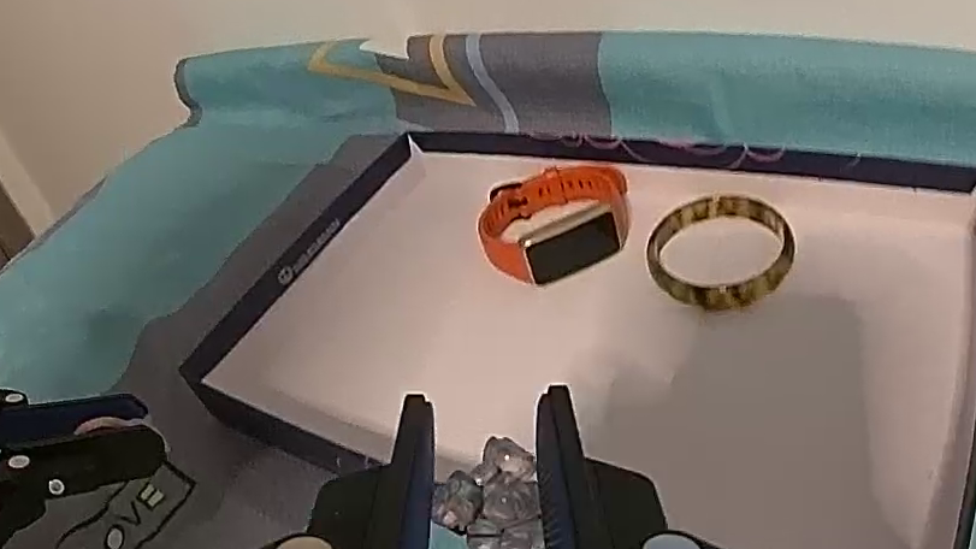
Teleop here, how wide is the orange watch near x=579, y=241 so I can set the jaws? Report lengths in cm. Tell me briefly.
Around 6.6 cm, I'd say.
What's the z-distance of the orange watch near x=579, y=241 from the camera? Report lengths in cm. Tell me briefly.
Somewhere near 30.8 cm.
